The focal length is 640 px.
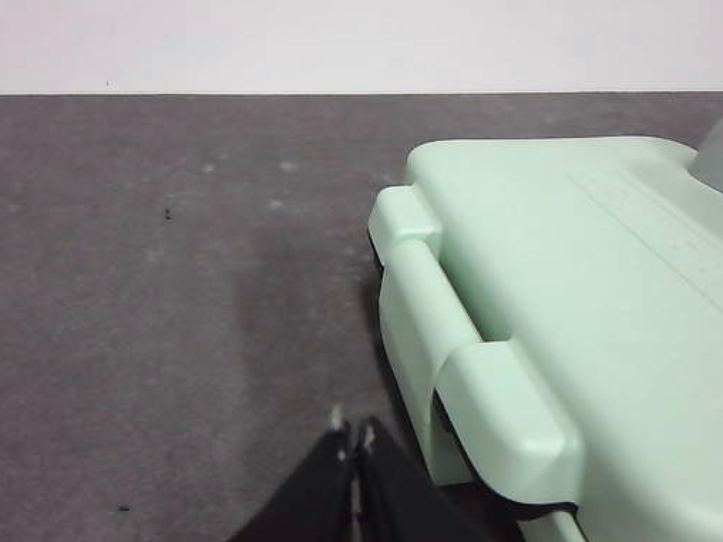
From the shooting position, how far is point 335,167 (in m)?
0.532

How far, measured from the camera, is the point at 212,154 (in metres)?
0.539

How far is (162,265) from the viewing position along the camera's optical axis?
1.279 ft

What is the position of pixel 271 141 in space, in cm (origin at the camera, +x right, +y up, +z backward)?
(-7.9, 11.4, -56.9)

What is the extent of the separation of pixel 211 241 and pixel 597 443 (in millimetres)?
299

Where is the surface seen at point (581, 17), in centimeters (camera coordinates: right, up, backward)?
(24.1, 27.9, -72.3)

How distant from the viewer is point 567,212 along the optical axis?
280mm

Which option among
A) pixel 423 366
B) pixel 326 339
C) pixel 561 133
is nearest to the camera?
pixel 423 366

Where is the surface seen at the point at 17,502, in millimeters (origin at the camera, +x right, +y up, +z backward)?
(-131, -89, -246)

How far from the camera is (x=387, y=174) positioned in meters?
0.527

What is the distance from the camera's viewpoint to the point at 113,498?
25.0 cm

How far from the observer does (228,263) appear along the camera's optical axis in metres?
0.395

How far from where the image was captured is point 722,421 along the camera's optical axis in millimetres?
174

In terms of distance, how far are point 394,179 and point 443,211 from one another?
235mm

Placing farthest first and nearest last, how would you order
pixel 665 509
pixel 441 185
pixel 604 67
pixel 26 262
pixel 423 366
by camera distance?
pixel 604 67 > pixel 26 262 > pixel 441 185 > pixel 423 366 > pixel 665 509

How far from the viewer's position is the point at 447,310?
0.239 meters

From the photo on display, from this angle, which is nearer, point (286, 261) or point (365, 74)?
point (286, 261)

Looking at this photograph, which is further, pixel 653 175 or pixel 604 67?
pixel 604 67

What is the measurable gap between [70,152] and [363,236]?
0.848ft

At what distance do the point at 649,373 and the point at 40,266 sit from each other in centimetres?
33.3

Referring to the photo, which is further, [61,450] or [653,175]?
[653,175]

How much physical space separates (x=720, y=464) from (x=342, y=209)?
335 millimetres

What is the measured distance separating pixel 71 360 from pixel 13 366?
2.6cm
